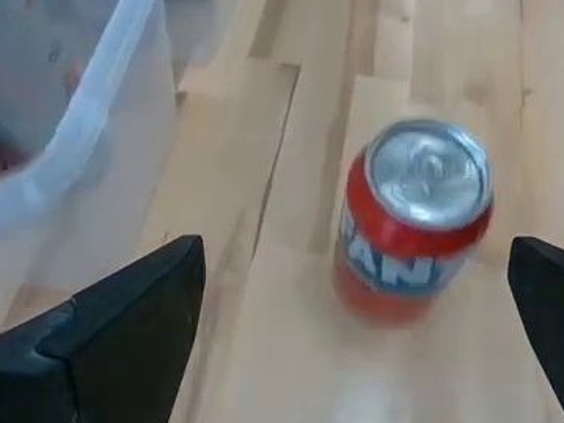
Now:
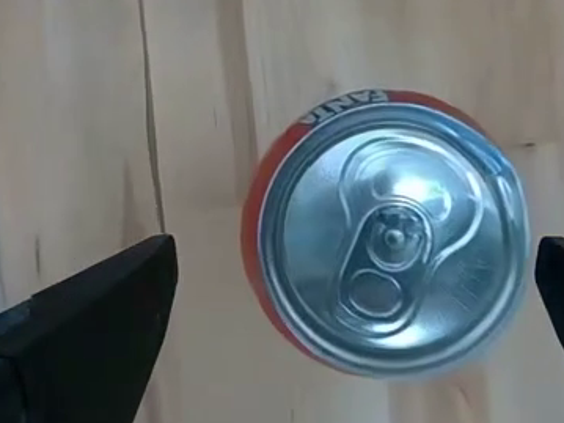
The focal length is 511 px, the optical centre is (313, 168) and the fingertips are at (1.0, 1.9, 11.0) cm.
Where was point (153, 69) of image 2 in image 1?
[280, 158]
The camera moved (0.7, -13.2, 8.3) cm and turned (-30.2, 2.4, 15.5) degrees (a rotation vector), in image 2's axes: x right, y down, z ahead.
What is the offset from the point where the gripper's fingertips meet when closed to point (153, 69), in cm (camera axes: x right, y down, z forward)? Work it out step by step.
Match in image 1: (280, 158)
Lens distortion: small
With the camera's turn undone = (280, 158) rotated by (30.2, -2.4, -15.5) degrees = (208, -125)
Parallax in y = -125 - 69 = -194 px
Pixels from centre = -125 - 168 = -293 px
Depth = (focal length × move down - pixels from centre × move ahead) / parallax = (511 × (-13.2) - (-293) × 8.3) / (-194) = (-6745.2 - (-2431.9)) / (-194) = -4313.3 / (-194) = 22.2 cm
Right of the camera = (x - centre x) × depth / focal length = (153 - 313) × 22.2 / 511 = -7.0 cm
Down from the camera = (y - centre y) × depth / focal length = (69 - 168) × 22.2 / 511 = -4.3 cm
From the fingertips = (right, down, depth) - fingertips = (-7.0, -4.3, 22.2) - (1.0, 1.9, 11.0) = (-8.0, -6.2, 11.2) cm
If I closed now, would that point be between the fingertips? no
